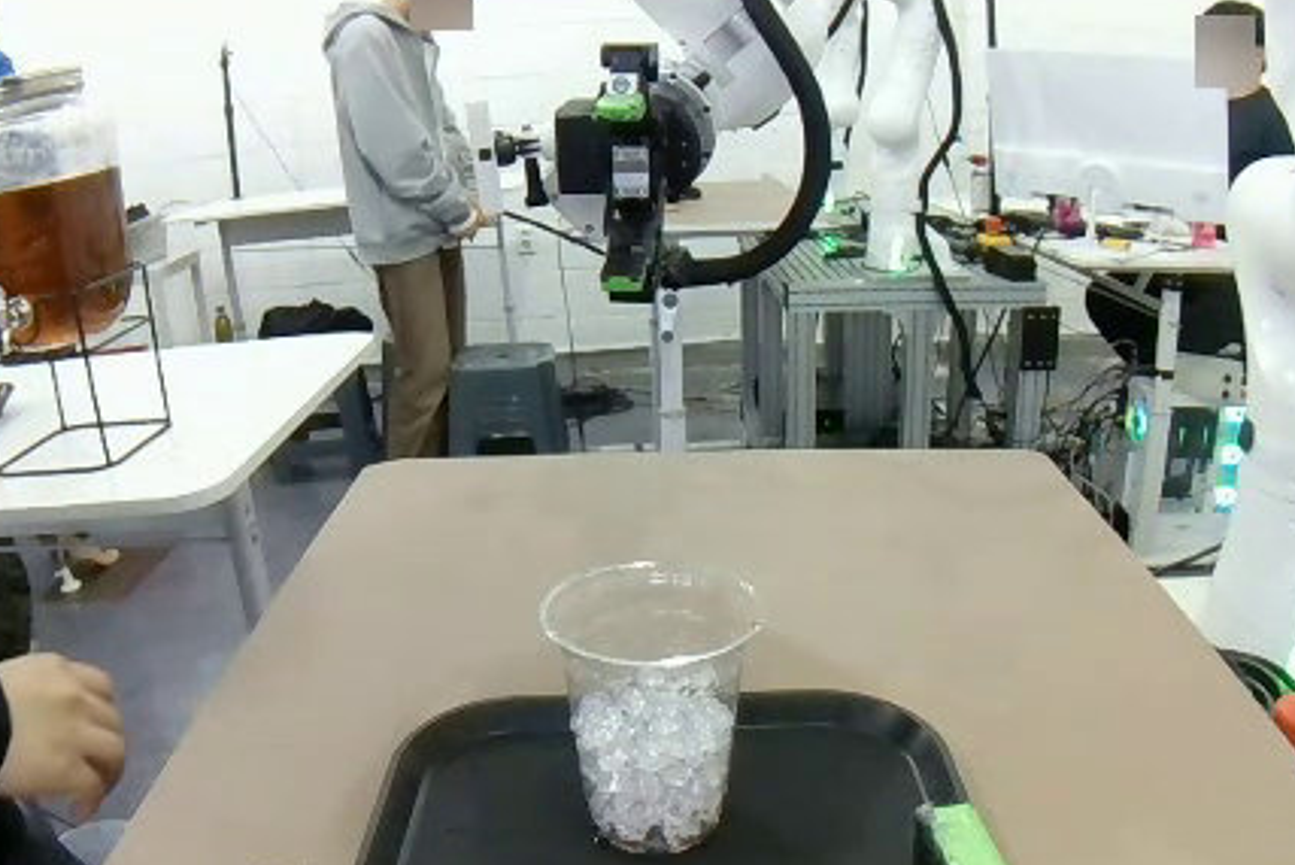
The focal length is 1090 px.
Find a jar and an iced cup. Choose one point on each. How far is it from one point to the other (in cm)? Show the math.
Jar: pixel (34, 150), depth: about 83.2 cm
Iced cup: pixel (623, 617), depth: about 46.7 cm
Gap across the image: about 64.8 cm
Depth gap = 83.2 - 46.7 = 36.5 cm
Distance = sqrt(gap across the image^2 + depth gap^2) = sqrt(64.8^2 + 36.5^2) = 74.4 cm
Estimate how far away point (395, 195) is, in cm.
237.8
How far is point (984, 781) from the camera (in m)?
0.502
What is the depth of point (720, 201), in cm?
261.8
